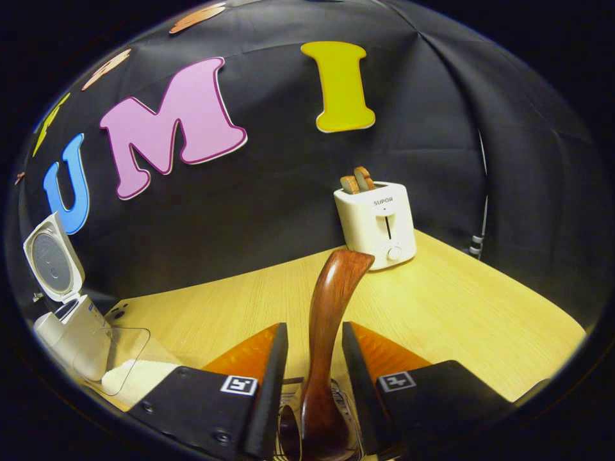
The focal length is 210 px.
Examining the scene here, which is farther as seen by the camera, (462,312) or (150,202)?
(150,202)

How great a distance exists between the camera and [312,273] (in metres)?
0.463

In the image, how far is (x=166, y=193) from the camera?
15.15 inches

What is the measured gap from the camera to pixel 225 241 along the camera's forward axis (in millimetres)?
486

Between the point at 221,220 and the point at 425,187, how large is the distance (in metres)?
0.521

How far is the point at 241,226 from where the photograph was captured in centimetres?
47.7

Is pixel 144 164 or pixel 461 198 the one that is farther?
pixel 461 198

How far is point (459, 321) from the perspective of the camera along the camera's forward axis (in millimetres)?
186

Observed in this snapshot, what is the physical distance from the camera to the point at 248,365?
7.8 cm

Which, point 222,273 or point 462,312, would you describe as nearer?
point 462,312

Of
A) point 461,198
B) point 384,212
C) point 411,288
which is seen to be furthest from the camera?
point 461,198

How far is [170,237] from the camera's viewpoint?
437 millimetres

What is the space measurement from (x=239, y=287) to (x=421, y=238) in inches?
18.49

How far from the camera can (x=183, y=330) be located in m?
0.333

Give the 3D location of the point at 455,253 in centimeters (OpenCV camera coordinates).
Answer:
(29.4, 5.0, 33.1)

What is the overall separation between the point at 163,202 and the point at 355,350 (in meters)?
0.496

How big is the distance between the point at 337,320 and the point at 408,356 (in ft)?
0.152

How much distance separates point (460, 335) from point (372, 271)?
8.91 inches

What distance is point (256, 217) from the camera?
0.475m

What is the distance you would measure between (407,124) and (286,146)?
0.307 metres

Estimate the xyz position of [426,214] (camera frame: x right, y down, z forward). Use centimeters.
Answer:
(32.8, -5.3, 49.6)

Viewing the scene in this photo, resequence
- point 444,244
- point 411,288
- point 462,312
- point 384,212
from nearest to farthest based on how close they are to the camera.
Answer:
point 462,312 < point 411,288 < point 384,212 < point 444,244

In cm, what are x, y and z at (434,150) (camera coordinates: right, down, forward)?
(32.5, -23.6, 42.0)
